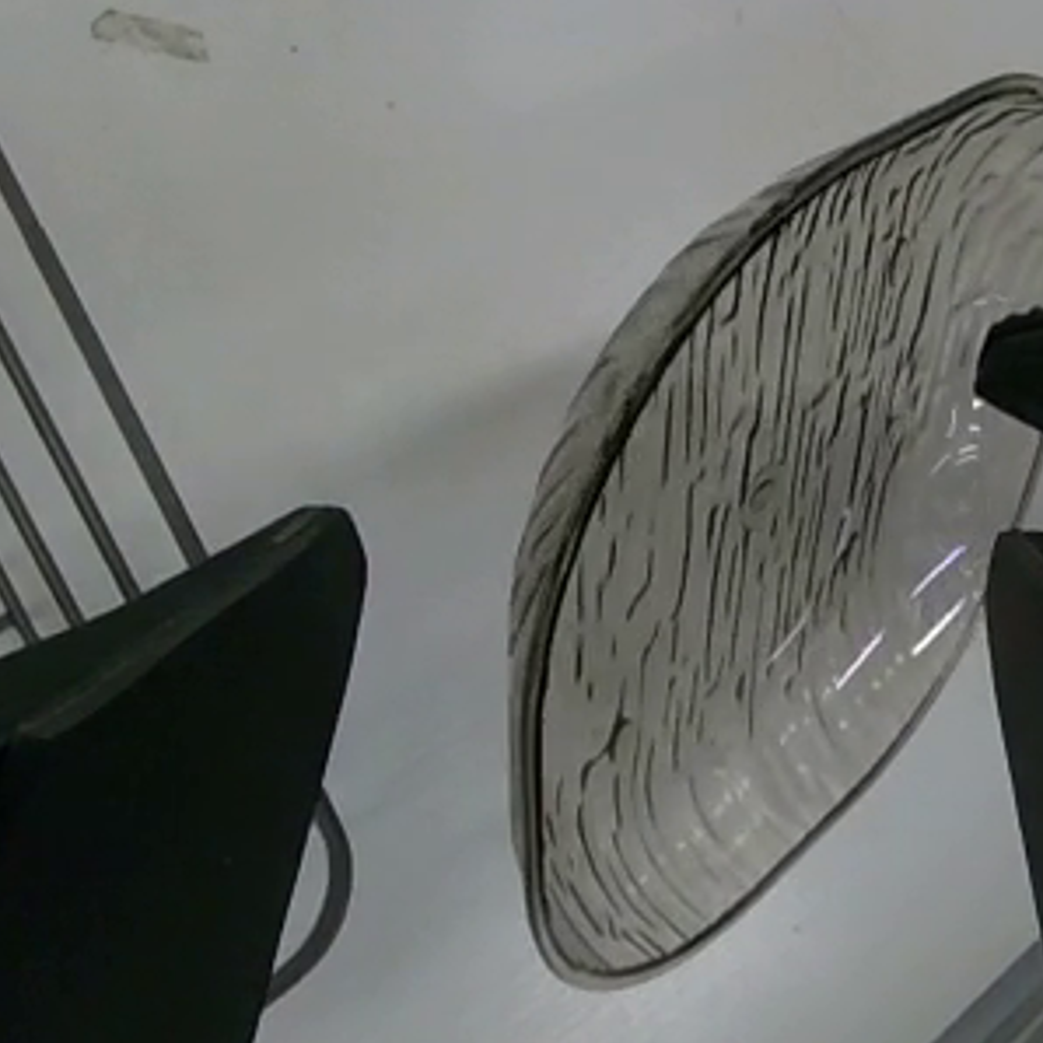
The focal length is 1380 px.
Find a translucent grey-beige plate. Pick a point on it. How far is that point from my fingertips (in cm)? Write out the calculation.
Where the fingertips would meet: pixel (664, 548), depth ~ 14.9 cm
Translucent grey-beige plate: pixel (778, 488), depth ~ 21.4 cm
Forward = object depth - fingertip depth = 21.4 - 14.9 = 6.5 cm
Right of the fingertips ~ 1.5 cm
Down from the fingertips ~ -0.2 cm
Distance = sqrt(forward**2 + right**2 + down**2) = sqrt(6.5**2 + 1.5**2 + (-0.2)**2) = 6.7 cm
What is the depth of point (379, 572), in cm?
38.2
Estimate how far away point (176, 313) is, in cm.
36.7
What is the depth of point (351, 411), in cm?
38.7
